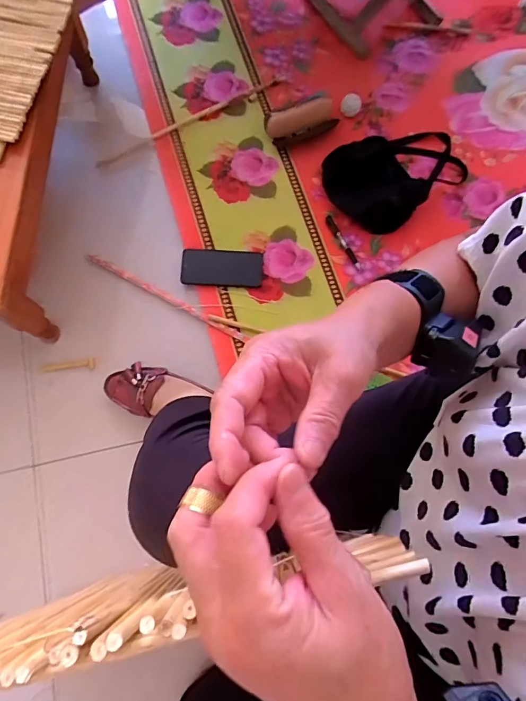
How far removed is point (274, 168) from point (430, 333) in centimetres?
66.3

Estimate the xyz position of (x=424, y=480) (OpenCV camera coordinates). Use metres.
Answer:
(0.141, 0.113, 0.364)

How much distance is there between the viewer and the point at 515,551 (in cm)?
25.5

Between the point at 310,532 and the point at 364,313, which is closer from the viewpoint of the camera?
the point at 310,532

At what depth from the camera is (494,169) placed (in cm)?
90.6

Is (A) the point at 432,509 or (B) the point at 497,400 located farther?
(A) the point at 432,509

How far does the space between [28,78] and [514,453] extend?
80.2 centimetres

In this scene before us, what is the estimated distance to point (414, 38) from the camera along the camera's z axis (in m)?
0.950

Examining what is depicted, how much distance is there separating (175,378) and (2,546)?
413 mm

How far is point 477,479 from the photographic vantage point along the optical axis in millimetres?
289

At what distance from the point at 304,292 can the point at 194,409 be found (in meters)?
0.401

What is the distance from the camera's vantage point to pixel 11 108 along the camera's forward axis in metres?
0.637

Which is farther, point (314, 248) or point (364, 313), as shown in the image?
point (314, 248)

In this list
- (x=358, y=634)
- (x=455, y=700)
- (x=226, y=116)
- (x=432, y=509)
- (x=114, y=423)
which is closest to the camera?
(x=358, y=634)

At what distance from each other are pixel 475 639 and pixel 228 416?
0.248 m

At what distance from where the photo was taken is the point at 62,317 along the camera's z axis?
0.806 metres

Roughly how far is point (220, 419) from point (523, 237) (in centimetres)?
25.1

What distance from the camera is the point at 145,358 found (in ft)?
2.658

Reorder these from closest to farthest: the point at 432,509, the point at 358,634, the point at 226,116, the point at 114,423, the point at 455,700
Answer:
1. the point at 358,634
2. the point at 455,700
3. the point at 432,509
4. the point at 114,423
5. the point at 226,116

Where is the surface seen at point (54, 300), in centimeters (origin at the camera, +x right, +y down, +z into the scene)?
(-40.0, -9.6, 80.3)

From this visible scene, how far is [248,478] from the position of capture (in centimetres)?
18.5

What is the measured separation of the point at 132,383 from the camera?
0.742 meters

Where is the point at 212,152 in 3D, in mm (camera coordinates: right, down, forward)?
(-107, -423, 896)
